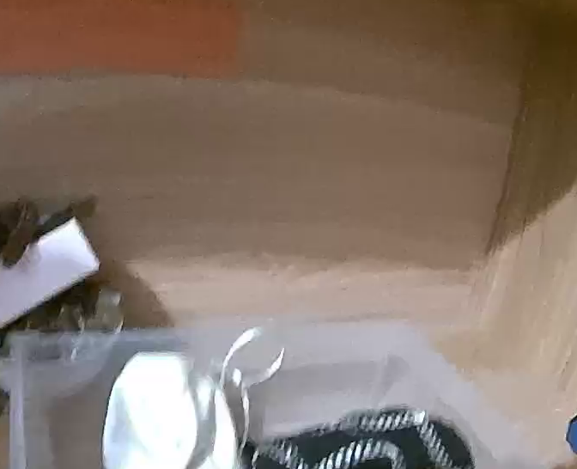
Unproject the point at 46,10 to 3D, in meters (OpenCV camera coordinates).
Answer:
(-0.143, -0.155, 0.299)

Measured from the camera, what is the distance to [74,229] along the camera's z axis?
0.292 meters

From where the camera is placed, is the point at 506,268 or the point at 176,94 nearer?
the point at 176,94

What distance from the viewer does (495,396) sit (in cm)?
43.3

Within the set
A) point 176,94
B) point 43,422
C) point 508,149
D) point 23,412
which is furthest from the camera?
point 508,149

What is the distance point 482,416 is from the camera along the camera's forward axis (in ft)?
0.922

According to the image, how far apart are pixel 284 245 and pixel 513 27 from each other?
0.336 metres

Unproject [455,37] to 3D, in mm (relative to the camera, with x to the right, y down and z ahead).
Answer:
(164, -187, 456)

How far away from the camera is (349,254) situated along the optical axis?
1.586ft

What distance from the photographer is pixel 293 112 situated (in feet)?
1.344

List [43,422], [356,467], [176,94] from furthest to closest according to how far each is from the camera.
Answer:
[176,94]
[43,422]
[356,467]

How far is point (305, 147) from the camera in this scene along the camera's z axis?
42.5 cm

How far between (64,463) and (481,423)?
244mm

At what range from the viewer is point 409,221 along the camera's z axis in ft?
1.654

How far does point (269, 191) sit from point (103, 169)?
132 mm

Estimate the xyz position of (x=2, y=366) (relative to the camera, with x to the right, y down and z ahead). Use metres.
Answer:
(-0.165, 0.073, 0.266)

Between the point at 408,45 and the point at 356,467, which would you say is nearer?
the point at 356,467

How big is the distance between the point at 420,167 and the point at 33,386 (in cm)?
38.1

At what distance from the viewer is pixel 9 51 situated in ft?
0.970

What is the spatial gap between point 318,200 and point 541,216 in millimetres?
242

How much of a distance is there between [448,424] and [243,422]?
0.127 meters

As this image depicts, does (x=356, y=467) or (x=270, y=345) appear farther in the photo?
(x=270, y=345)

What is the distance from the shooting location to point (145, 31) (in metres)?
0.336
